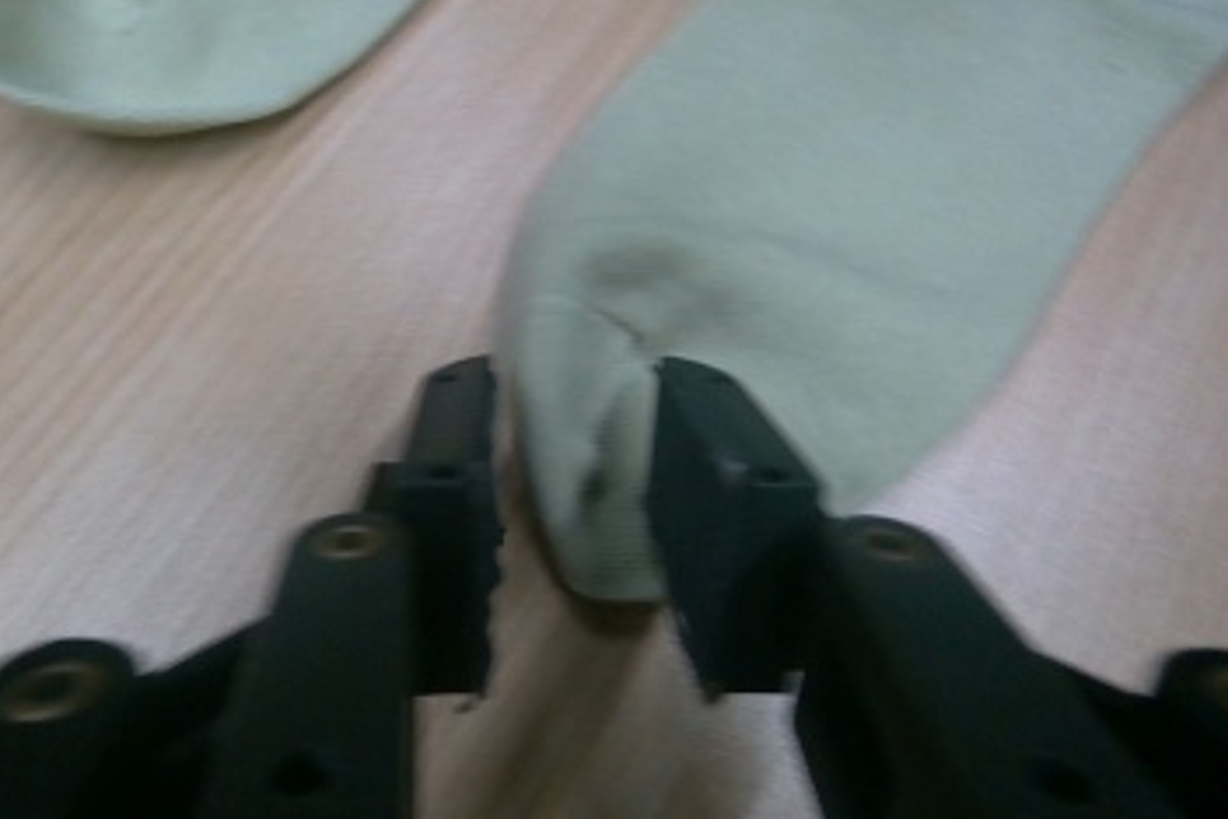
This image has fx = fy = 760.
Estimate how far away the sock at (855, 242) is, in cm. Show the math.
True size ≈ 7.9 cm
Opposite edges: (640, 67), (1006, 366)
Size in pixels = sqrt((1006 - 640)^2 + (366 - 67)^2) = 473 px
Distance = focal length * true size / size in pixels = 760 * 7.9 / 473 = 12.7 cm
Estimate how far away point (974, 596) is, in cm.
6.2
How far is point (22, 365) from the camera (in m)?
0.122
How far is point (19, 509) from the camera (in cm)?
11.4
